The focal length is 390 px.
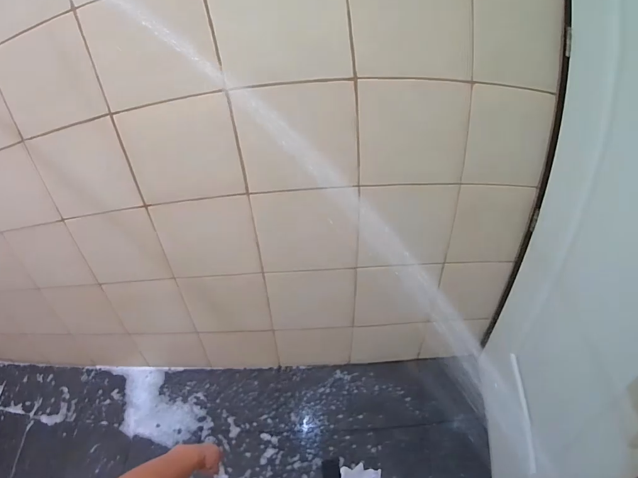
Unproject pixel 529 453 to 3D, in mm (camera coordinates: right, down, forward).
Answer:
(718, 619, 963)

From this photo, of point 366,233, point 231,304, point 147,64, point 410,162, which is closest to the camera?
point 147,64

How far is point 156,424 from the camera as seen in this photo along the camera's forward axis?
138.6 cm

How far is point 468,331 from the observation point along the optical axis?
4.933 ft

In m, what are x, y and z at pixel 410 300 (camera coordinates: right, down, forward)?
(0.344, 0.215, 1.393)

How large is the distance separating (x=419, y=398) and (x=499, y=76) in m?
1.290

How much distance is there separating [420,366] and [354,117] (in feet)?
3.885

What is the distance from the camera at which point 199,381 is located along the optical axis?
1559 mm

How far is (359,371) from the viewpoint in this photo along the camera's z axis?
164.0 centimetres

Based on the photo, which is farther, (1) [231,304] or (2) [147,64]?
(1) [231,304]

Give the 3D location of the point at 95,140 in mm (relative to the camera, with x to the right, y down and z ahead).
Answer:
(-584, -290, 905)

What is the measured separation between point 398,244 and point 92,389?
1.497 meters

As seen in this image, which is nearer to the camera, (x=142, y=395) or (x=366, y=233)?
(x=366, y=233)

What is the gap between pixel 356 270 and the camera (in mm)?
1292

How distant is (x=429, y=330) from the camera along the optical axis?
5.067 feet

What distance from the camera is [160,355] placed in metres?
1.564

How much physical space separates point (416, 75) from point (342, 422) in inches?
48.78

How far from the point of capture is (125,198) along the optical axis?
102.4 cm

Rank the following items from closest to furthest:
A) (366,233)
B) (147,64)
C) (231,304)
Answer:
(147,64) → (366,233) → (231,304)

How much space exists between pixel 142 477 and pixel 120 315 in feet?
3.801

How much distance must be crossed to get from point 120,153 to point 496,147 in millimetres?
1043

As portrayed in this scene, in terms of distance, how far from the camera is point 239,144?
3.153ft
